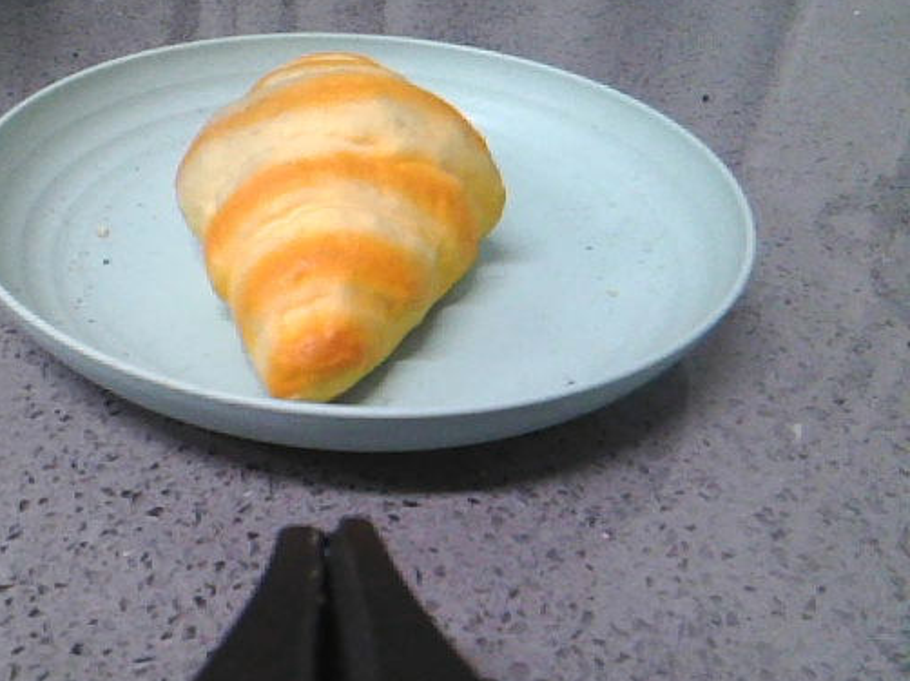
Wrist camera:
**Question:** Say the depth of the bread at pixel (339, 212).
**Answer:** 19.6cm

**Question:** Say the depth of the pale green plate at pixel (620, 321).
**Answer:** 22.2cm

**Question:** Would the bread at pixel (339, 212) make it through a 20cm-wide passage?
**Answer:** yes

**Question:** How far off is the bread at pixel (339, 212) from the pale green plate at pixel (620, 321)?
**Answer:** 7.8cm

